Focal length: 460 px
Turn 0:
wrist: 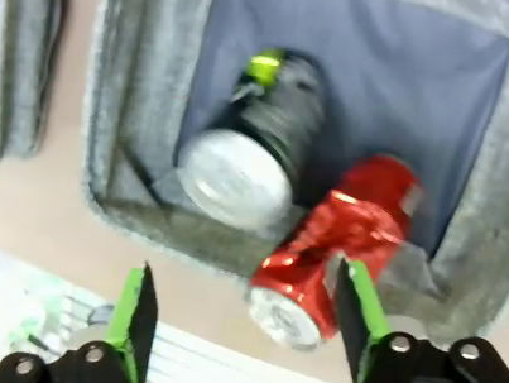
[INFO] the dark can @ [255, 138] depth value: 9.4 in
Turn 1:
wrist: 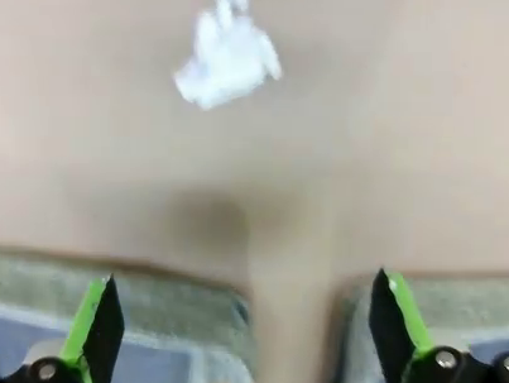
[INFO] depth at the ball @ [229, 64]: 9.7 in
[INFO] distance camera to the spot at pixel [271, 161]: 11.8 in
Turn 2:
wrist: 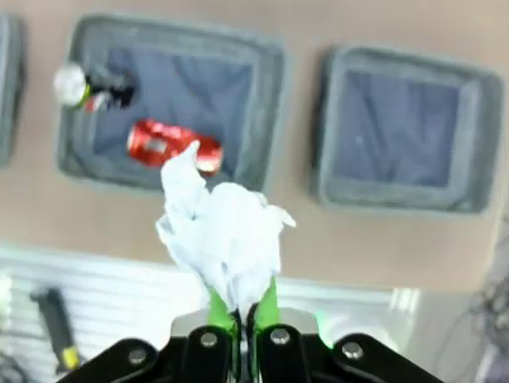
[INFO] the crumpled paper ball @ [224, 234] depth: 5.0 in
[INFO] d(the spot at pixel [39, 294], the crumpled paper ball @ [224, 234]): 30.6 in
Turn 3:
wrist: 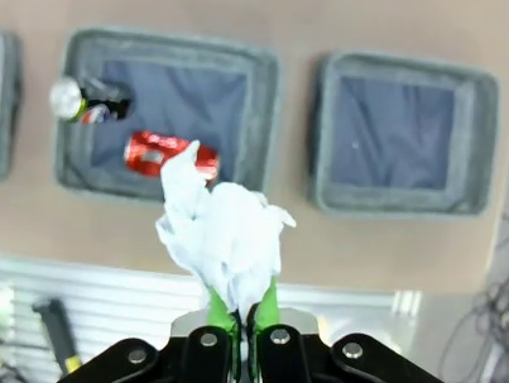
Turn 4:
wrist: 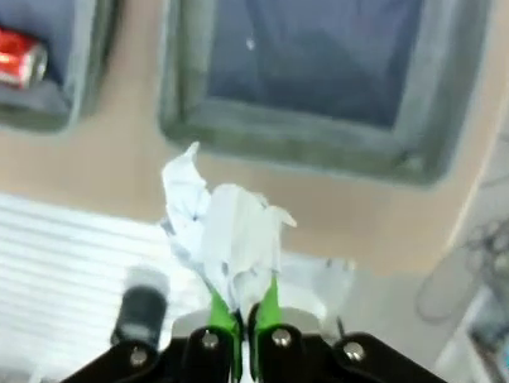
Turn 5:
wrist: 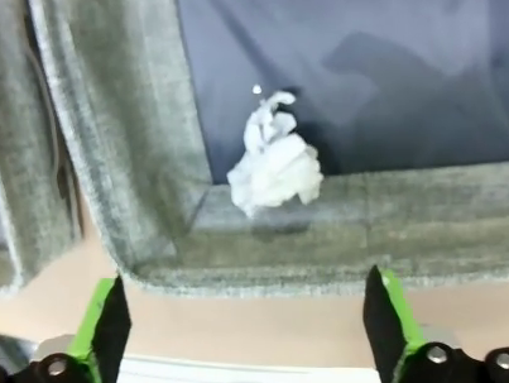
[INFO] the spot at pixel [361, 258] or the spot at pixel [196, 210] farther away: the spot at pixel [196, 210]
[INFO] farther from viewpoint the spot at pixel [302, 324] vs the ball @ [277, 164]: the spot at pixel [302, 324]
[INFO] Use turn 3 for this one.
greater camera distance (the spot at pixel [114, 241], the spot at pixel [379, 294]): the spot at pixel [379, 294]
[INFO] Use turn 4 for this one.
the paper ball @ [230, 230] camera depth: 5.1 in
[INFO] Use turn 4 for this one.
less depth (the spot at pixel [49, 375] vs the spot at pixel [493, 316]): the spot at pixel [49, 375]
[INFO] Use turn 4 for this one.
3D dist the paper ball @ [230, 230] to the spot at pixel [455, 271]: 70.9 in
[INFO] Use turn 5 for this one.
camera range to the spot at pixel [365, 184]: 11.2 in
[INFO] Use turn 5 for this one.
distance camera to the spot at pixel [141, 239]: 10.2 in
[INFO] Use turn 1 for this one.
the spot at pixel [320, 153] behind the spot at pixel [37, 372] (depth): 8.2 in
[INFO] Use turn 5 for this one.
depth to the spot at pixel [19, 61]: 10.1 in
